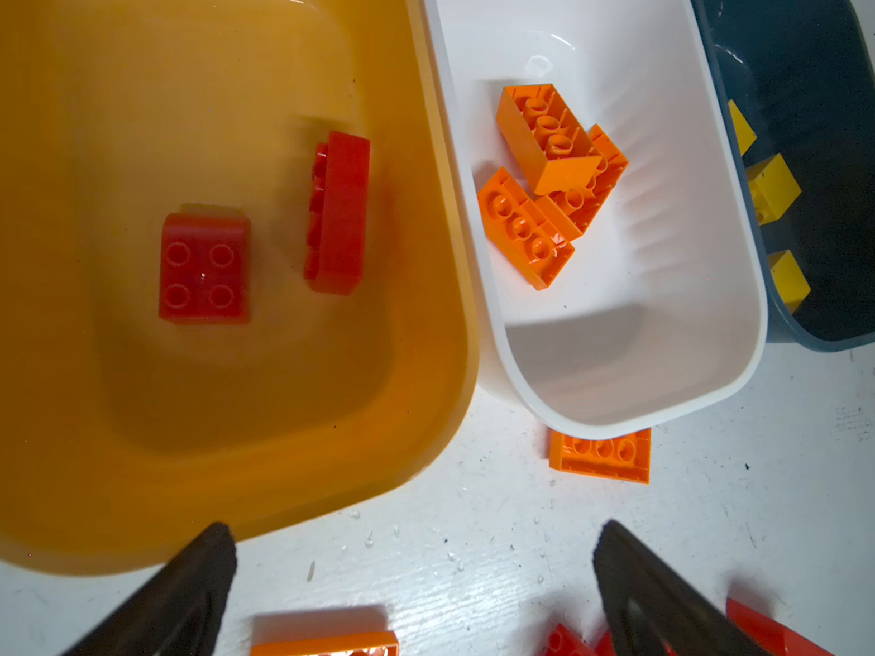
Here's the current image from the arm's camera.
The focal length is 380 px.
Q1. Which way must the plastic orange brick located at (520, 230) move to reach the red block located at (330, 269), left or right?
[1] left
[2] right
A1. 1

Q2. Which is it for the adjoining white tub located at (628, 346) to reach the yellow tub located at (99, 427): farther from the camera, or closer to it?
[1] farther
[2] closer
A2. 2

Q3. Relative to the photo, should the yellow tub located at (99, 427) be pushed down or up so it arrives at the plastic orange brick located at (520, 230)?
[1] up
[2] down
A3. 1

